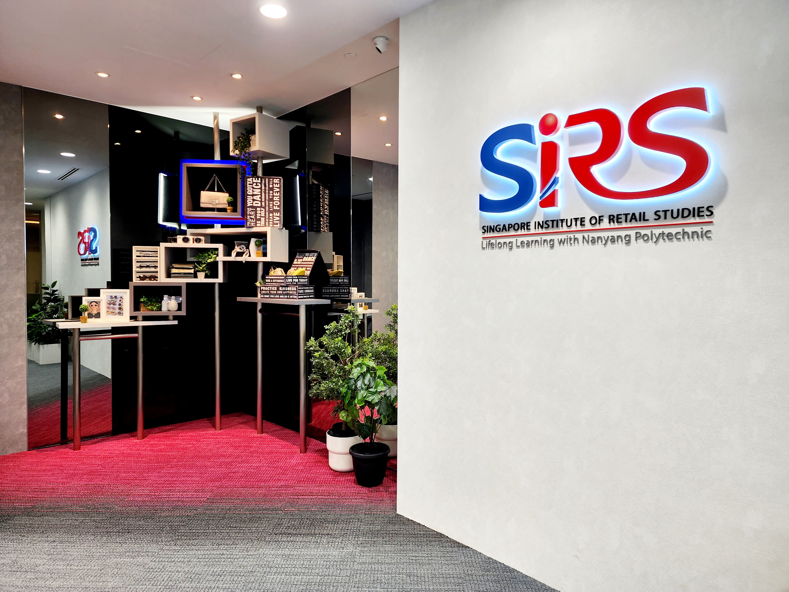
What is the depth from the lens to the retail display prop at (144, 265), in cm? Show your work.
Edges: (145, 246), (145, 281)
Actual size across the line of sight ≈ 29.4 cm
Apparent size = 281 − 246 = 35 px
Focal length ≈ 520 px
Distance = focal length × actual size / apparent size = 520 × 29.4 / 35 = 436.8 cm
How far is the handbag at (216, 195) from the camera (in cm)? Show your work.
Edges: (214, 174), (214, 207)
Actual size across the line of sight ≈ 30.0 cm
Apparent size = 207 − 174 = 33 px
Distance = focal length × actual size / apparent size = 520 × 30.0 / 33 = 472.7 cm
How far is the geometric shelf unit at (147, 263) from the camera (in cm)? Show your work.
Edges: (146, 246), (146, 281)
Actual size across the line of sight ≈ 29.5 cm
Apparent size = 281 − 246 = 35 px
Distance = focal length × actual size / apparent size = 520 × 29.5 / 35 = 438.3 cm
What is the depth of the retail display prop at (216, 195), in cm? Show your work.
Edges: (214, 174), (214, 207)
Actual size across the line of sight ≈ 30.0 cm
Apparent size = 207 − 174 = 33 px
Distance = focal length × actual size / apparent size = 520 × 30.0 / 33 = 472.7 cm
